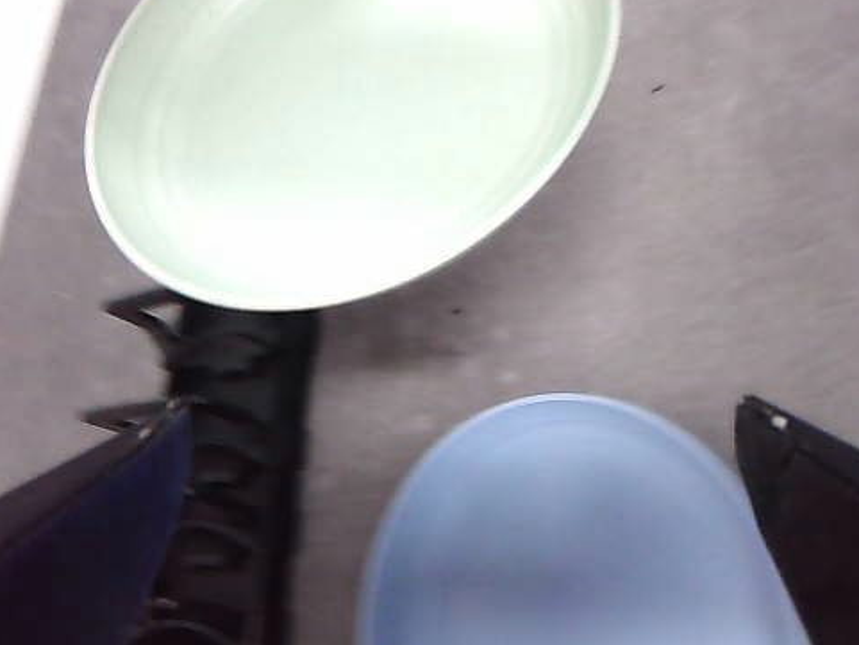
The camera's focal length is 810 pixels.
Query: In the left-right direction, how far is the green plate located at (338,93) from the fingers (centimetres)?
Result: left by 5.1 cm
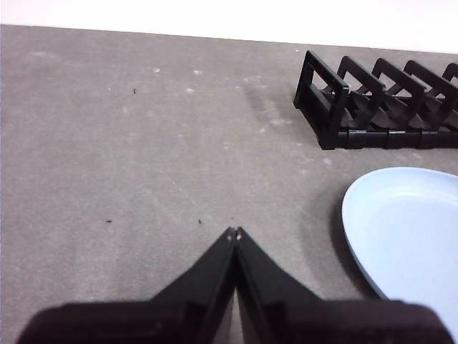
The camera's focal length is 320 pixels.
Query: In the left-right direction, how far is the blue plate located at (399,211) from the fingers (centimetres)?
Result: right by 15.5 cm
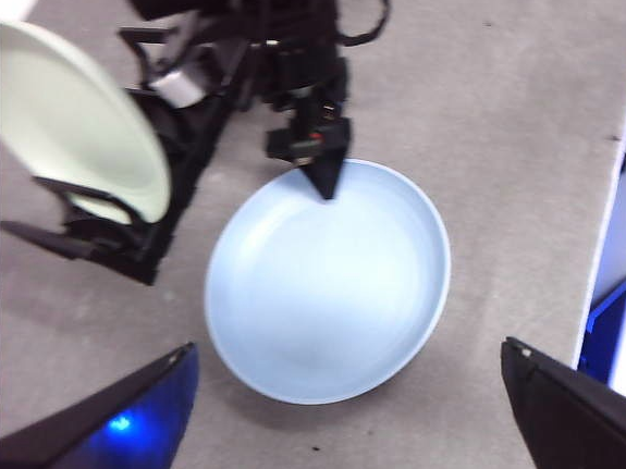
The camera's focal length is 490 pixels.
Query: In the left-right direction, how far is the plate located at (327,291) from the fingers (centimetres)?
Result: left by 2.0 cm
